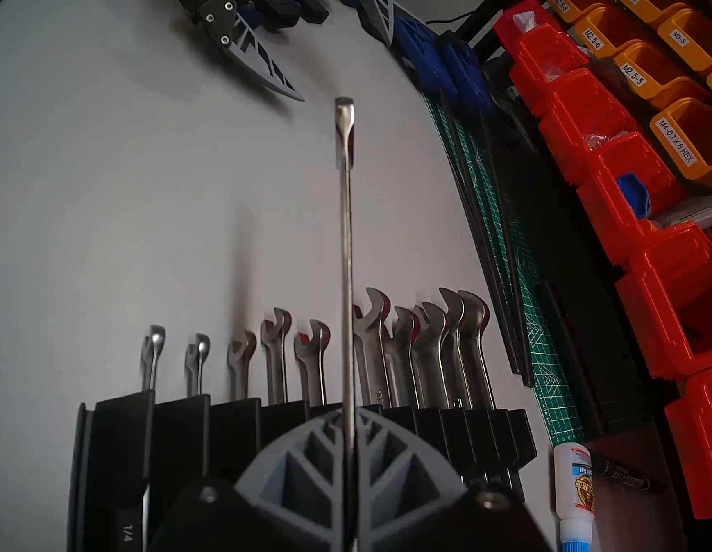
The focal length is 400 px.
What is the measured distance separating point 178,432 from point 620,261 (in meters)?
0.34

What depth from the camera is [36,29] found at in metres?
0.21

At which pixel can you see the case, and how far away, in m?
[171,449], 0.124 m

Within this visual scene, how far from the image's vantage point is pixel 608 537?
11.08 inches

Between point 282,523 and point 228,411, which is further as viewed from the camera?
point 228,411

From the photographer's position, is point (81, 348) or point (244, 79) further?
point (244, 79)

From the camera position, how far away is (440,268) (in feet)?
1.05

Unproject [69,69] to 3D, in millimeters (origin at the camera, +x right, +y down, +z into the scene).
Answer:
(-165, -122, 206)

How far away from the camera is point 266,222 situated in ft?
0.78

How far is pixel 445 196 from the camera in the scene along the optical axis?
15.37 inches

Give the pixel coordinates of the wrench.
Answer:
(344, 257)

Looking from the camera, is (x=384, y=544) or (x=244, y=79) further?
(x=244, y=79)

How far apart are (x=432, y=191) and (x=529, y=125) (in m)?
0.47

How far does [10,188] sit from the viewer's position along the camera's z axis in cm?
15.6

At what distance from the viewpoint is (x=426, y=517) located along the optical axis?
6.7cm

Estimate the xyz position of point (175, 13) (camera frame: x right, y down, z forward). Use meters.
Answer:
(-0.140, -0.206, 0.289)

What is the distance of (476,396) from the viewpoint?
0.23 m

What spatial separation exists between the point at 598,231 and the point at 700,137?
217 millimetres

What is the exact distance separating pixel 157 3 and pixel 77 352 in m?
0.28
